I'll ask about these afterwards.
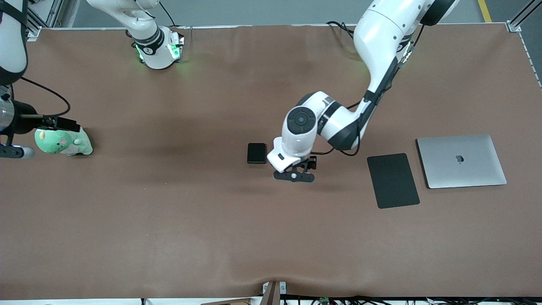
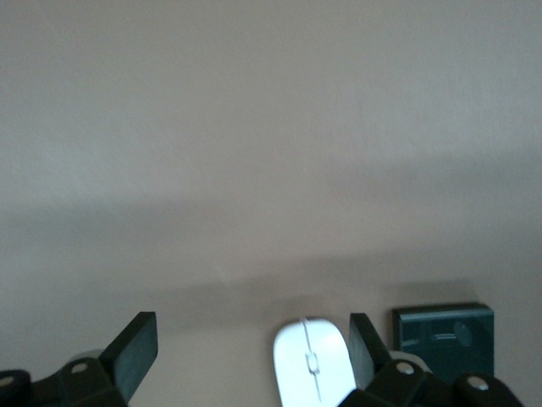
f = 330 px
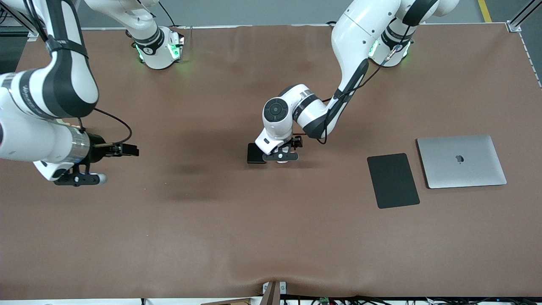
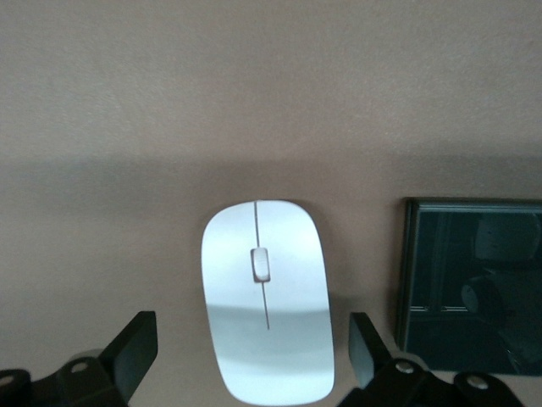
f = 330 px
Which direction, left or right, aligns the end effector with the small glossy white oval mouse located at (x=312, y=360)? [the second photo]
right

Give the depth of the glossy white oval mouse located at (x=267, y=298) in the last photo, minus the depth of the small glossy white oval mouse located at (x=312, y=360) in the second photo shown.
-9.6 centimeters

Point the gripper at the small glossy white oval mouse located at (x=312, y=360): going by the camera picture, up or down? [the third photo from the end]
down

